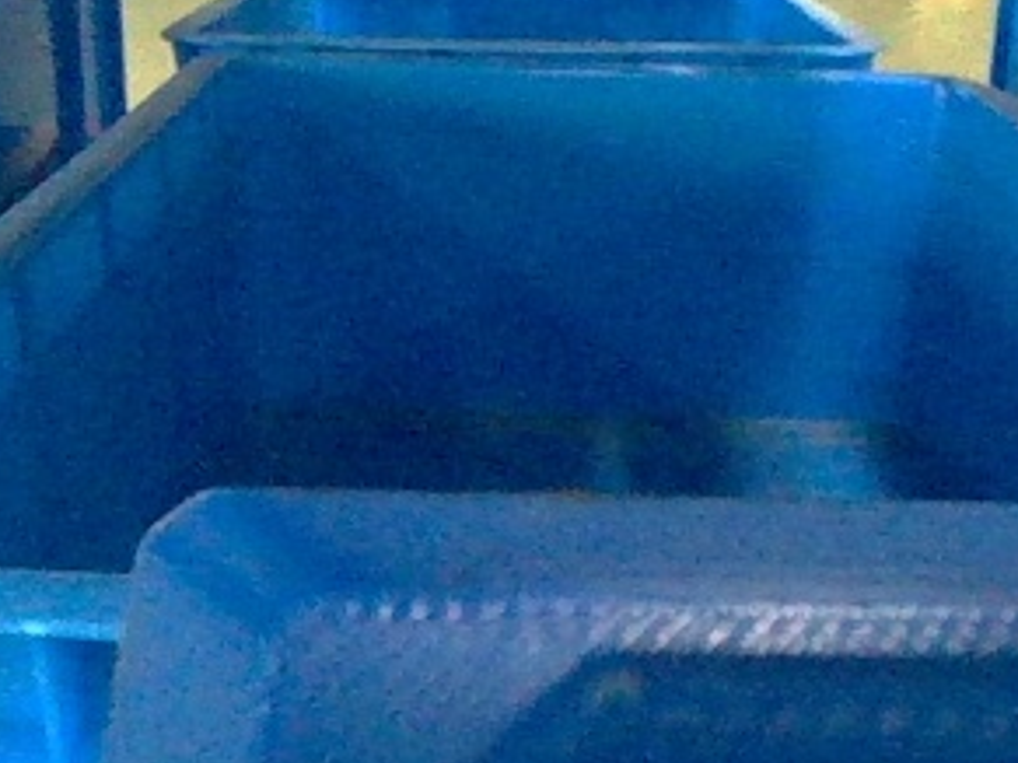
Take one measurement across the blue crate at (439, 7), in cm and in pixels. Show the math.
Real size: about 31.6 cm
Endpoints: (208, 6), (823, 10)
Size in pixels = sqrt((823 - 208)^2 + (10 - 6)^2) = 615 px
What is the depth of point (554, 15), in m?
0.984
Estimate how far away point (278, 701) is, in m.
0.097
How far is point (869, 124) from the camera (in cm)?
57.2
